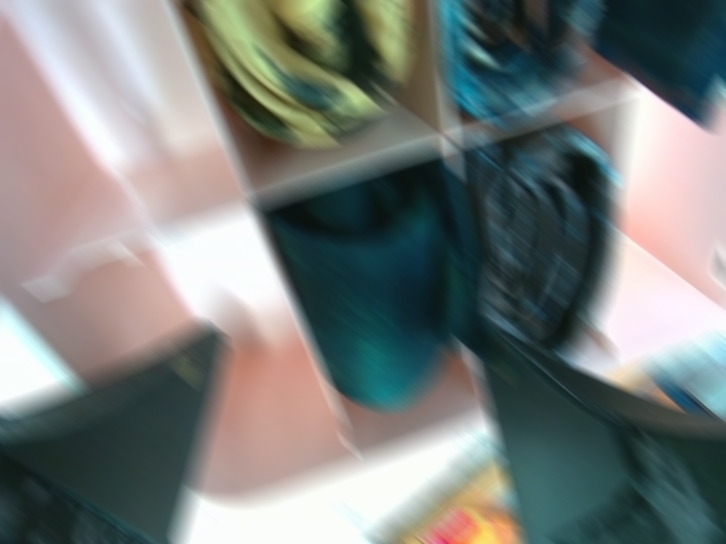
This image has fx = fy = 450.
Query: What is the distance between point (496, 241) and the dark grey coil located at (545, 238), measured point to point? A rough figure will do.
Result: about 0.04 m
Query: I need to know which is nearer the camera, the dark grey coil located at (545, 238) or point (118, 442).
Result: point (118, 442)
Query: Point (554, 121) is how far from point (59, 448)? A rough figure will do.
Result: about 0.15 m
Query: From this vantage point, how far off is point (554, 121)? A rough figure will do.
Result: about 0.14 m
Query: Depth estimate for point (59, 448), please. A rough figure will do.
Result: about 0.07 m
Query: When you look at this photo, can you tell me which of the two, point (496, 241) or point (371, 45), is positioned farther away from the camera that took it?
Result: point (496, 241)
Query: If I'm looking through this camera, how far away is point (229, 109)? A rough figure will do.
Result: about 0.12 m
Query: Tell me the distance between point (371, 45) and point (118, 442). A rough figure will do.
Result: about 0.10 m
